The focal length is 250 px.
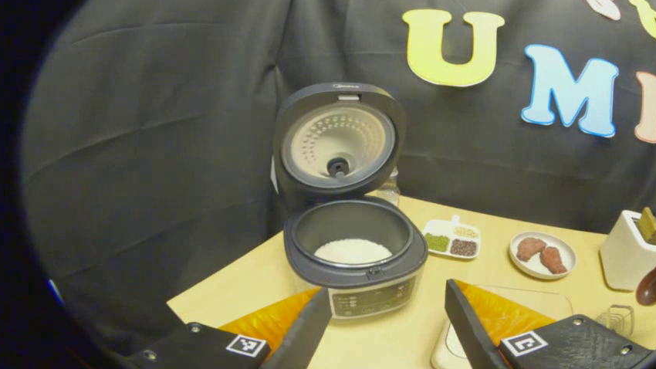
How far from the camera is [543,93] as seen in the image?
50.8 cm

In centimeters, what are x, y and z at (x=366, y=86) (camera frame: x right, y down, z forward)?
(5.8, -18.4, 37.7)

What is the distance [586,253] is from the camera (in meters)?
0.40

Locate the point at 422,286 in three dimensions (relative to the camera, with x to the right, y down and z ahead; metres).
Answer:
(0.193, 0.261, 0.471)

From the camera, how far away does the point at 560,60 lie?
42.3 centimetres

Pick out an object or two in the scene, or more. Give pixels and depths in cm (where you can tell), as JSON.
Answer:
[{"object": "clear rice container", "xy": [618, 321]}, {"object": "white chopstick holder", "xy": [630, 250]}, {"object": "rice cooker", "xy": [356, 265], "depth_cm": 35.0}]

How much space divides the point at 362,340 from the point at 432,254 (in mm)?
327

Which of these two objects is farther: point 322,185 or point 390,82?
point 390,82

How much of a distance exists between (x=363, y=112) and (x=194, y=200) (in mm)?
768

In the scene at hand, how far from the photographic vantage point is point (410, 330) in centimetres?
36.8

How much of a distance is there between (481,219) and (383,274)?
0.56 m

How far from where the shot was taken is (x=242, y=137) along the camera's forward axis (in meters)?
0.95

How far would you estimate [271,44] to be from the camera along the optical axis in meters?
0.90

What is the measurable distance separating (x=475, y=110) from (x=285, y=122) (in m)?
0.64

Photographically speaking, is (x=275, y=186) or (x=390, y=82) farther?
(x=275, y=186)

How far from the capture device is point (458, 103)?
0.69 m

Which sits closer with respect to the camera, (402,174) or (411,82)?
(411,82)

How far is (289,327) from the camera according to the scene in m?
0.10
